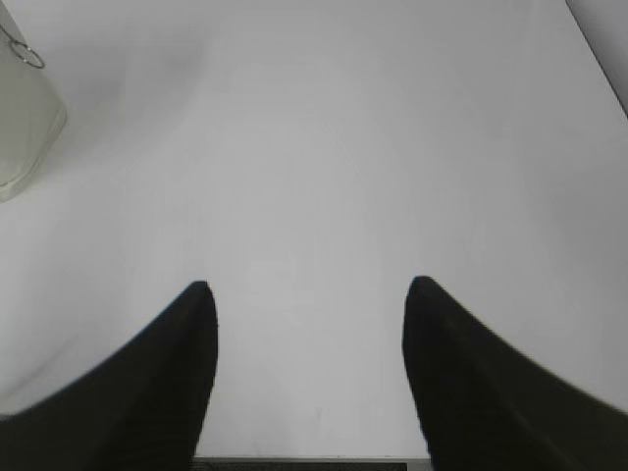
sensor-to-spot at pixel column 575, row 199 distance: 39 cm
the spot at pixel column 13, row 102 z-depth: 38 cm
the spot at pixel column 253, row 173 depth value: 42 cm
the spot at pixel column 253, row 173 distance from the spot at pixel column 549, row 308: 25 cm
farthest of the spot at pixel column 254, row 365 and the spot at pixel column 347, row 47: The spot at pixel column 347, row 47
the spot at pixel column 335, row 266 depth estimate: 37 cm
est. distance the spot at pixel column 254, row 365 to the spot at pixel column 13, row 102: 27 cm
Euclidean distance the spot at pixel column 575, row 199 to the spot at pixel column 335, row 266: 20 cm
